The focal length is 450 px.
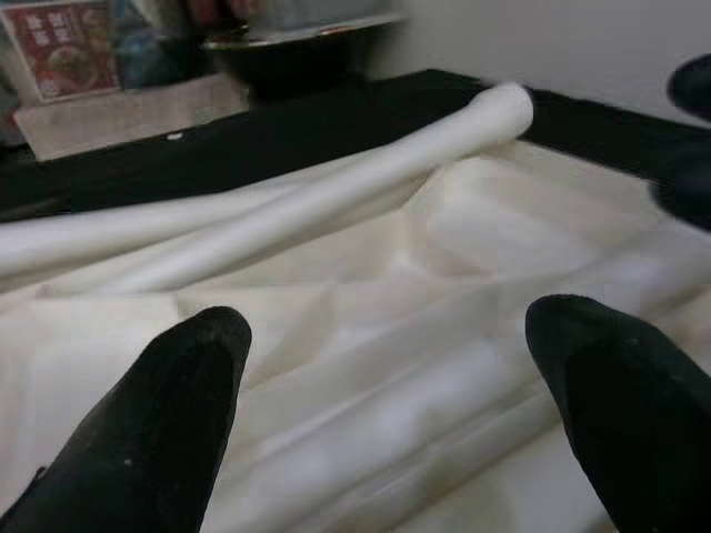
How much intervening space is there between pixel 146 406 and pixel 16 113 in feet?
3.893

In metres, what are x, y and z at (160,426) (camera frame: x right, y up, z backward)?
(-0.028, -0.023, -0.062)

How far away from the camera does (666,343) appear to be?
7.0 cm

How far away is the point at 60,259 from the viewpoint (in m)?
0.309

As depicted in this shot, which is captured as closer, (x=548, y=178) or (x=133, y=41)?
(x=548, y=178)

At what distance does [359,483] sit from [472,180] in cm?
26.8

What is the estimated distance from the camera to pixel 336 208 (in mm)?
338

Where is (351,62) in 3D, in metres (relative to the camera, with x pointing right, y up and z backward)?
(-0.018, 0.426, -0.948)

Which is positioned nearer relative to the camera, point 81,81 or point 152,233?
point 152,233

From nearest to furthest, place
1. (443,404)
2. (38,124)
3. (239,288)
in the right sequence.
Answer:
1. (443,404)
2. (239,288)
3. (38,124)

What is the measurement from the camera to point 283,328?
0.833 feet

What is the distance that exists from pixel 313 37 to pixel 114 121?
0.536 metres

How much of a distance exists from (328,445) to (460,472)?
2.12 inches

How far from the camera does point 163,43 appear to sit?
1.007 meters

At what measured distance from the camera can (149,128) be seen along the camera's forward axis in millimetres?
1066

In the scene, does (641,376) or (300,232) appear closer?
(641,376)

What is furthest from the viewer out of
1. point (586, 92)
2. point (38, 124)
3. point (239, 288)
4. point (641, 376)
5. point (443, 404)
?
point (38, 124)

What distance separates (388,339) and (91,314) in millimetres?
189

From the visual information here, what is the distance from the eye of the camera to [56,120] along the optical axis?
980 mm

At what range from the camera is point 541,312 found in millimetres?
96

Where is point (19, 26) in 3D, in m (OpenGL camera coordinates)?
(-0.688, 0.480, -0.900)

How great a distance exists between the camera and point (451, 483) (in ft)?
0.551

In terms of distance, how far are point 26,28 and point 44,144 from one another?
23.1 cm
